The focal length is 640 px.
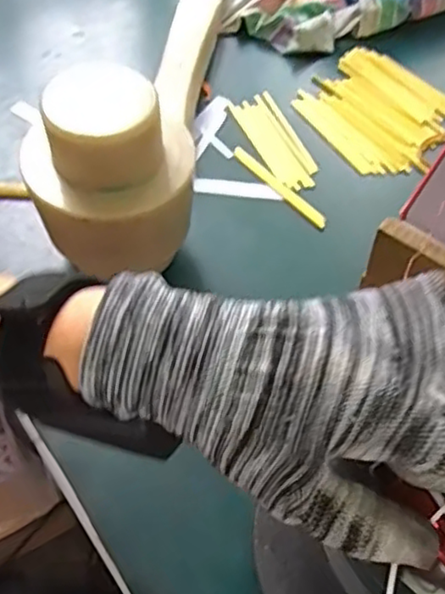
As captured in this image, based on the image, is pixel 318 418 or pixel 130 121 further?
pixel 130 121

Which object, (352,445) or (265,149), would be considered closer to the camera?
(352,445)

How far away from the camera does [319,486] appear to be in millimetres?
208

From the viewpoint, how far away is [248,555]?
35.0 cm

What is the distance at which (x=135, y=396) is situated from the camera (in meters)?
0.22

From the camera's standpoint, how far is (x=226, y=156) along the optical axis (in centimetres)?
58.5

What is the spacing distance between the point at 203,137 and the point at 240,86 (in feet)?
0.39

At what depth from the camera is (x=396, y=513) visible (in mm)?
208

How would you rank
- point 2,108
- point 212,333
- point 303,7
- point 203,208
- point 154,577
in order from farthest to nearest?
point 303,7 → point 2,108 → point 203,208 → point 154,577 → point 212,333

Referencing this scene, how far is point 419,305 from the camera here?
0.23 m

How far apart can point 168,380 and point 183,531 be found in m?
0.18

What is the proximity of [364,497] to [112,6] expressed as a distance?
0.64m

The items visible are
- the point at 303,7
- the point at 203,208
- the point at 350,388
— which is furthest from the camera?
the point at 303,7

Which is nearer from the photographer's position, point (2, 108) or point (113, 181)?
point (113, 181)

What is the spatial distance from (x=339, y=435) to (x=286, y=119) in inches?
18.07

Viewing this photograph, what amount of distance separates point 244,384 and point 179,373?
0.078ft

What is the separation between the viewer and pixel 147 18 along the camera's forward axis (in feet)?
2.38

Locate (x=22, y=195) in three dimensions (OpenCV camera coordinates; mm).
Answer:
(-157, -75, 534)

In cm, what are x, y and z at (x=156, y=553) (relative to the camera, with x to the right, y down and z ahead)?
(-3.9, 15.2, 35.7)

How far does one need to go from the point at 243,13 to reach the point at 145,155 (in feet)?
1.10

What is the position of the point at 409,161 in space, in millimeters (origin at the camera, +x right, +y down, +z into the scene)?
(165, -113, 581)

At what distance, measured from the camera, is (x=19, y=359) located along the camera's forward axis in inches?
9.18

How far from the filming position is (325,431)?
201 mm
